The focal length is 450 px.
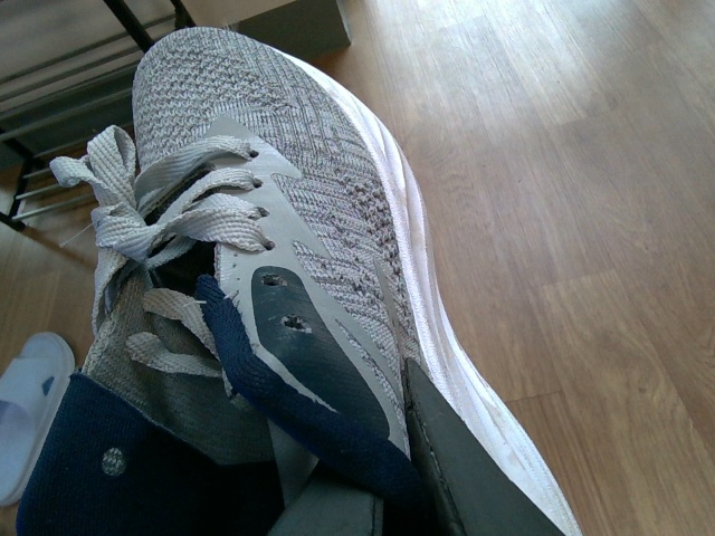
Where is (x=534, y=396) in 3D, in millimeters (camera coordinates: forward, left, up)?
(514, -205, -144)

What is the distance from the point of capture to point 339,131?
14.0 centimetres

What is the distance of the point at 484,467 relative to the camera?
6.5 centimetres

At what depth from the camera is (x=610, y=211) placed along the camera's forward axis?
59.5 centimetres

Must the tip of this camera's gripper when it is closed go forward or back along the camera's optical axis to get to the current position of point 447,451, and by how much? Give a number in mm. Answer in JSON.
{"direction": "back", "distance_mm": 33}

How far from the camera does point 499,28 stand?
812 mm

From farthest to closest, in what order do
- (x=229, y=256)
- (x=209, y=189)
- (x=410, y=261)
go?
1. (x=410, y=261)
2. (x=209, y=189)
3. (x=229, y=256)

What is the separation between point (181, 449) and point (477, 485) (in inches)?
2.79

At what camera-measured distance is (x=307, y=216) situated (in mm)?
106

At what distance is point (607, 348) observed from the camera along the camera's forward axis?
0.520m

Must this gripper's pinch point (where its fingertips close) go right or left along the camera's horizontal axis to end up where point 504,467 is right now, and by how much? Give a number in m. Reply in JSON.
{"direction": "right", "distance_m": 0.031}

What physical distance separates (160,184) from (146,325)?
3.9 cm

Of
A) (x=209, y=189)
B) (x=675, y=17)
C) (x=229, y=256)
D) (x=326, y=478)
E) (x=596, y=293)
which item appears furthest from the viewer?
(x=675, y=17)

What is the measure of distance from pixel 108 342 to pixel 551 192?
0.635 meters

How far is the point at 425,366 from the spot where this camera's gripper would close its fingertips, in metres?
0.021

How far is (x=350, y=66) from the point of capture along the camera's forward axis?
2.825 ft

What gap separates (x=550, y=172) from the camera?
0.640 m

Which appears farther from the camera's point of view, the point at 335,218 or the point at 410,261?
the point at 410,261

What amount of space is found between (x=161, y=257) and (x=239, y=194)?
0.023 m

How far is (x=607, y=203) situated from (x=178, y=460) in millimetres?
643

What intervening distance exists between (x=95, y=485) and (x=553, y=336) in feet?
1.761

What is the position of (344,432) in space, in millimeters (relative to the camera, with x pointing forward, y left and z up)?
(62, 2, -22)

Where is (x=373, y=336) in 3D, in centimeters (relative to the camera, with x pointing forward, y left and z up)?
(8.6, -0.3, -1.2)

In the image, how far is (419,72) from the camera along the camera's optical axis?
0.799 metres

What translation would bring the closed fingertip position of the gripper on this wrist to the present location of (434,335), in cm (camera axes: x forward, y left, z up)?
(3.1, -1.5, 0.4)

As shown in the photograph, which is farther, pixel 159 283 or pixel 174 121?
pixel 174 121

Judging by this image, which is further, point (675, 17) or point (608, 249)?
point (675, 17)
